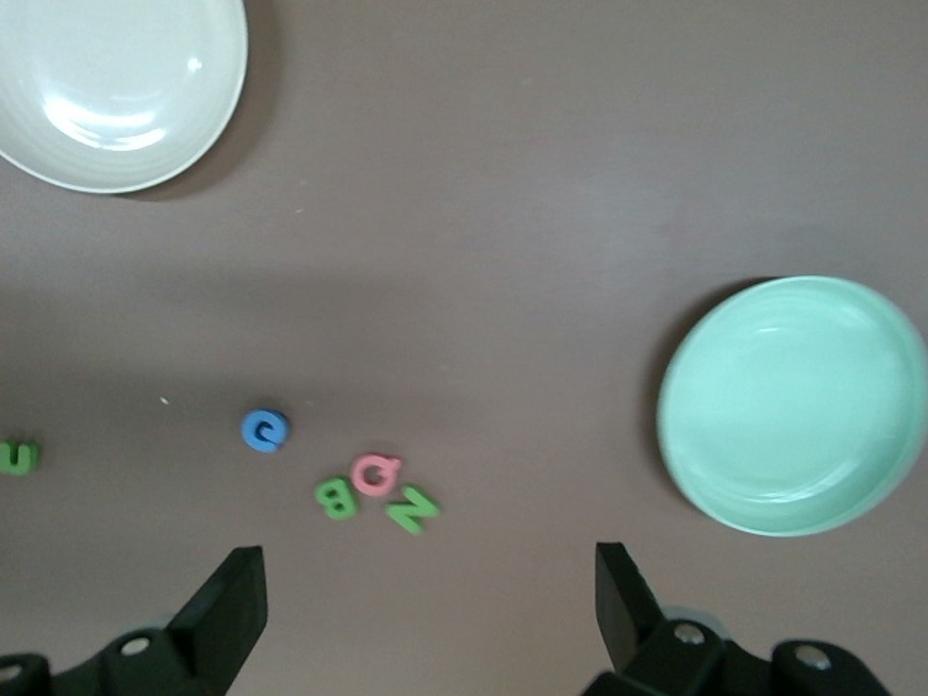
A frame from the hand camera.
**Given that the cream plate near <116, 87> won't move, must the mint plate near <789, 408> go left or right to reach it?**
left

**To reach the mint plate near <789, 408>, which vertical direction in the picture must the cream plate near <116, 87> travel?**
down

